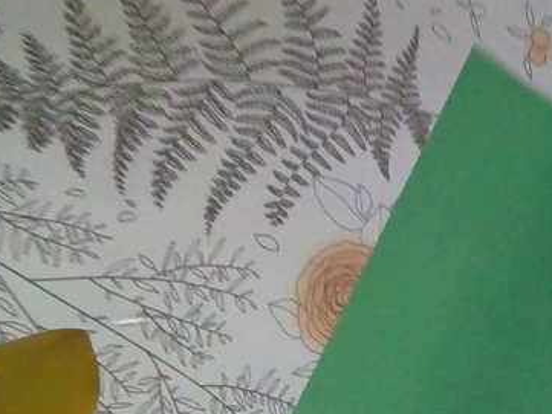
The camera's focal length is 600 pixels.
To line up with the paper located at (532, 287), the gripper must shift right.
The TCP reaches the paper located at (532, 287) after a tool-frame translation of 2.7 inches right, 3.5 inches down and 4.7 inches forward.
